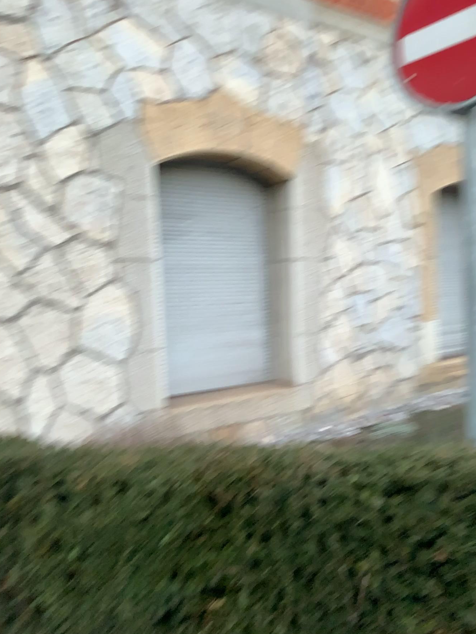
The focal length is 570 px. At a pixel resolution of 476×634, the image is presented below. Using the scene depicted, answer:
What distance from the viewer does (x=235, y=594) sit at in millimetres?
1583

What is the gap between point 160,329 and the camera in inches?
183

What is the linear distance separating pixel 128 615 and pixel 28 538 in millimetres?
403

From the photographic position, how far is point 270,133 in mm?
4888

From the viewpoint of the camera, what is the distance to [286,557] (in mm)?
1601

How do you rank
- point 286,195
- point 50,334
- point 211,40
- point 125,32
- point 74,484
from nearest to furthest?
point 74,484, point 50,334, point 125,32, point 211,40, point 286,195

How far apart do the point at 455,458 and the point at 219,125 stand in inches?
137

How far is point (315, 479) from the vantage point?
5.81 ft

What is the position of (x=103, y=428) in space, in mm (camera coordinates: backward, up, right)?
(-3947, -778, -934)

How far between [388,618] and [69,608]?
37.1 inches

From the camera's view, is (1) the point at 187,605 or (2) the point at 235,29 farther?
(2) the point at 235,29

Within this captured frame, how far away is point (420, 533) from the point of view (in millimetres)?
1697

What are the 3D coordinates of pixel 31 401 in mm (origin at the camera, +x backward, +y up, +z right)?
(-3651, -547, -1332)

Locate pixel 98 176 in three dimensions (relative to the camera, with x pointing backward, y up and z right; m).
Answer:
(-3.93, 0.98, -0.97)

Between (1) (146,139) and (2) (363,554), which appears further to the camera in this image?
(1) (146,139)

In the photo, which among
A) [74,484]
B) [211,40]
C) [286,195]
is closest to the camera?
[74,484]

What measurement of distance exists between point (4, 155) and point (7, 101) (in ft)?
1.11

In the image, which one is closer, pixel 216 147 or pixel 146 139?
pixel 146 139

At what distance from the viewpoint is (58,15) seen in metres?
3.72

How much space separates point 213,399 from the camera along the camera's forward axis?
4.85 m

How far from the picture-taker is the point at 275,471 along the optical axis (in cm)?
182

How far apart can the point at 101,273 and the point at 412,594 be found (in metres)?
2.92

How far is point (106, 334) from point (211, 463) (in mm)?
2247
